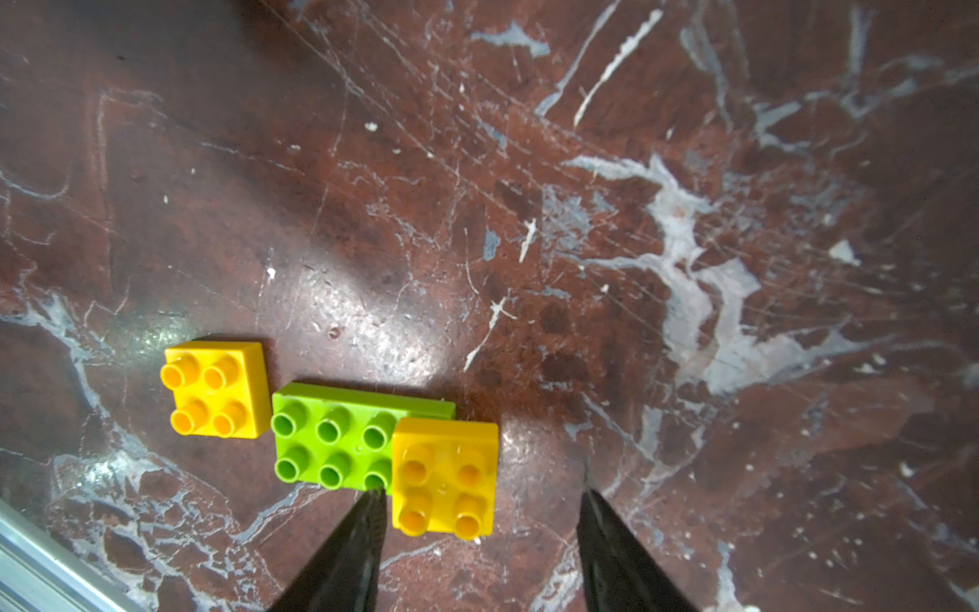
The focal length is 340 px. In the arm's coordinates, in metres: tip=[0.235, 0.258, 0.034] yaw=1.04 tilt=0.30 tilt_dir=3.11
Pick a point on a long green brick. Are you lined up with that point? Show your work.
Long green brick: pixel (338, 440)
Spot straight below the gripper: (484, 488)
Offset right in the picture ≈ -0.051 m
Offset up in the picture ≈ 0.005 m
Picture right, in the arm's axes = (cos(yaw), sin(yaw)) = (cos(1.04), sin(1.04)) = (0.506, 0.862)
Picture up, in the arm's axes = (-sin(yaw), cos(yaw)) = (-0.862, 0.506)
Move = offset right × picture right + offset up × picture up = -0.051 × (0.506, 0.862) + 0.005 × (-0.862, 0.506) = (-0.030, -0.041) m
Goal = tip + move = (0.235, 0.258) + (-0.030, -0.041) = (0.205, 0.217) m
Distance to move = √((-0.030)² + (-0.041)²) = 0.051 m
Lined up (within 0.02 m)? 0.051 ≥ 0.02, so no
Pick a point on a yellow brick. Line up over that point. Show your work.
Yellow brick: pixel (444, 478)
Spot straight below the gripper: (484, 488)
Offset right in the picture ≈ -0.013 m
Offset up in the picture ≈ 0.002 m
Picture right, in the arm's axes = (cos(yaw), sin(yaw)) = (cos(1.04), sin(1.04)) = (0.506, 0.862)
Picture up, in the arm's axes = (-sin(yaw), cos(yaw)) = (-0.862, 0.506)
Move = offset right × picture right + offset up × picture up = -0.013 × (0.506, 0.862) + 0.002 × (-0.862, 0.506) = (-0.008, -0.010) m
Goal = tip + move = (0.235, 0.258) + (-0.008, -0.010) = (0.227, 0.248) m
Distance to move = √((-0.008)² + (-0.010)²) = 0.013 m
Lined up already (within 0.02 m)? 0.013 < 0.02, so yes
